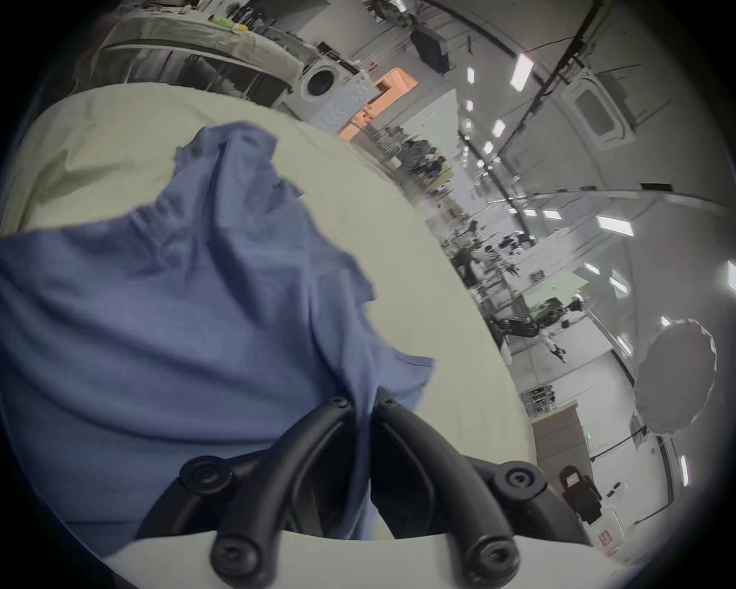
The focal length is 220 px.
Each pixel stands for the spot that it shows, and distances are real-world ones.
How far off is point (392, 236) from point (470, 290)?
328.2 cm

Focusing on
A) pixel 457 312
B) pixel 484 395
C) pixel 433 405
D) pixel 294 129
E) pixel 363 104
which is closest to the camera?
pixel 433 405

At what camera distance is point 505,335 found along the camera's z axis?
2.515m

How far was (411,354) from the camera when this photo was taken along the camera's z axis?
0.938ft

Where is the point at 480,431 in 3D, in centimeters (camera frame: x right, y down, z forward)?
(22.8, 27.5, 34.8)

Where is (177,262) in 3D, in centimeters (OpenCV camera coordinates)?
(-12.3, -2.1, 10.4)

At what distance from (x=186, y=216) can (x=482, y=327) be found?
966 mm

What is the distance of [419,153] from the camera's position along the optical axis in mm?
5443

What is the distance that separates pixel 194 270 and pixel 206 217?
0.043 m

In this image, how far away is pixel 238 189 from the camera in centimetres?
15.3

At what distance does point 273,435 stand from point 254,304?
0.086 metres

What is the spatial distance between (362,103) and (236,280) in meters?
2.852

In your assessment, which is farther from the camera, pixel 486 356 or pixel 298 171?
pixel 486 356

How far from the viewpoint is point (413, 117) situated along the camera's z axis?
5.123 metres

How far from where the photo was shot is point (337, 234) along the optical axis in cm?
29.0

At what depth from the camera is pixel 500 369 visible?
79.2 cm

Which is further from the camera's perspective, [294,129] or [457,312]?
[457,312]

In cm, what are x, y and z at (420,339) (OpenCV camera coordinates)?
(8.2, 6.8, 32.9)

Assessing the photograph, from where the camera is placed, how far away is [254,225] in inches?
6.06

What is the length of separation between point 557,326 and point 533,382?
3.146ft

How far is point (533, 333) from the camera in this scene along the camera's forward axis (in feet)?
7.476

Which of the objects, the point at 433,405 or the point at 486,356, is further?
the point at 486,356

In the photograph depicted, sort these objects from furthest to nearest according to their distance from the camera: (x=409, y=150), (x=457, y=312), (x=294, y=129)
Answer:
(x=409, y=150)
(x=457, y=312)
(x=294, y=129)
